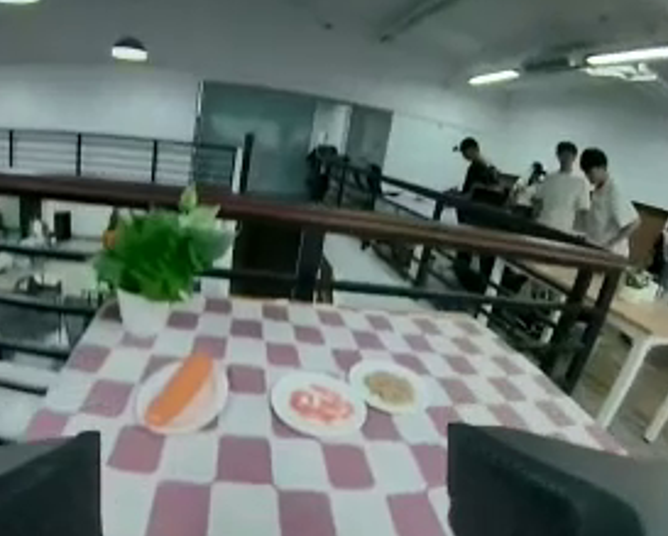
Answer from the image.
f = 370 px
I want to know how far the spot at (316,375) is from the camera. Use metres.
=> About 0.659 metres.
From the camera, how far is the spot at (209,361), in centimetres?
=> About 56.7 centimetres.
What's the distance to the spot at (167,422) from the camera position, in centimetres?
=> About 45.2 centimetres.
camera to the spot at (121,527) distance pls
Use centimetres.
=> About 30.7 centimetres.
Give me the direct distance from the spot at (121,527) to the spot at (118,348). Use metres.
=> About 0.355 metres.
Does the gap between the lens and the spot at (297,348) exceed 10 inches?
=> Yes.
